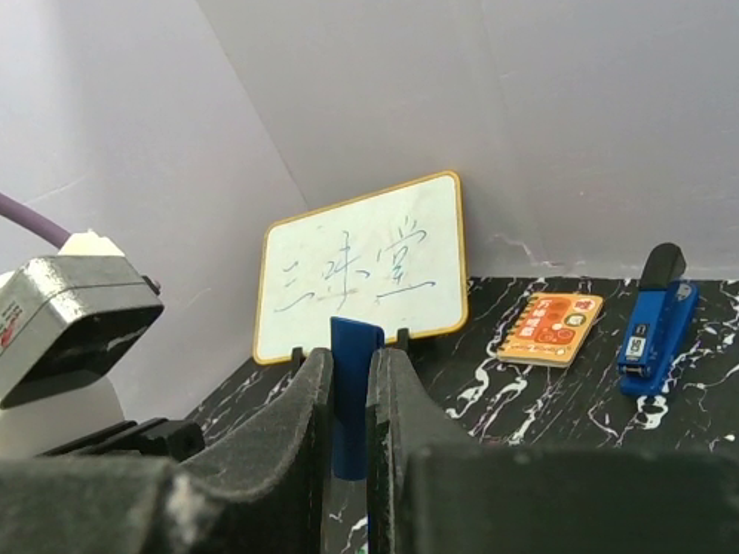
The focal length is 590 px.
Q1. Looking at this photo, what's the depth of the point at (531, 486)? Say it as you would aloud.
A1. three centimetres

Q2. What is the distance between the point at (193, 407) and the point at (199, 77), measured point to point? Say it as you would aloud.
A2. forty-six centimetres

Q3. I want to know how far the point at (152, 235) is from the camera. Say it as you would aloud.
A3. seventy-nine centimetres

